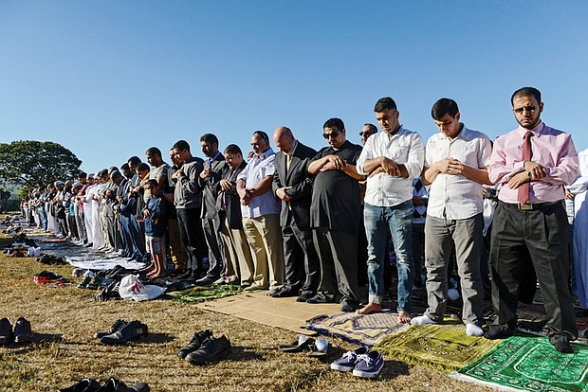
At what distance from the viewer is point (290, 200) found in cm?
524

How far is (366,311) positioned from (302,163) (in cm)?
201

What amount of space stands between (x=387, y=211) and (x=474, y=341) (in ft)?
4.79

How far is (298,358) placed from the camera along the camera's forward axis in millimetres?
3225

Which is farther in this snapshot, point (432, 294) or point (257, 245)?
point (257, 245)

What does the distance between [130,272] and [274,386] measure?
5322 millimetres

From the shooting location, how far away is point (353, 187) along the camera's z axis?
495 cm

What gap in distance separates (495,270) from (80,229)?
1312 cm

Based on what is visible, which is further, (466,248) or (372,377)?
(466,248)

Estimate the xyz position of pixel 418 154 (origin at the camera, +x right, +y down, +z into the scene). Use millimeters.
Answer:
(1265, -419, 4125)

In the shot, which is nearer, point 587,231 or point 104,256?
point 587,231

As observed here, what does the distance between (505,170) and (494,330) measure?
54.3 inches

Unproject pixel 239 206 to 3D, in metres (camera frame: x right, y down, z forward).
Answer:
(-0.83, 0.17, 6.17)

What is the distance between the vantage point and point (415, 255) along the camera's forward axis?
21.0 feet

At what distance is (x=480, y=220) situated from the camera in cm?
372

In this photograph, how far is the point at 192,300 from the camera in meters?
5.39

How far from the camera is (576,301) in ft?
16.5

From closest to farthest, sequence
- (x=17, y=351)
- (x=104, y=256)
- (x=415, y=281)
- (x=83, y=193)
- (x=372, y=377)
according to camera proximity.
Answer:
(x=372, y=377), (x=17, y=351), (x=415, y=281), (x=104, y=256), (x=83, y=193)

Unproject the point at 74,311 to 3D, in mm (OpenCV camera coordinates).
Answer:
(-2611, 1382, 4836)

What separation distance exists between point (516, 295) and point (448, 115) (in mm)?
1704

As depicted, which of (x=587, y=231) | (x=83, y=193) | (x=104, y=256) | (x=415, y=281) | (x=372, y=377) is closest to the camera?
(x=372, y=377)

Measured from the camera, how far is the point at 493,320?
12.7 feet

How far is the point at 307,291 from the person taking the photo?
5.24 meters
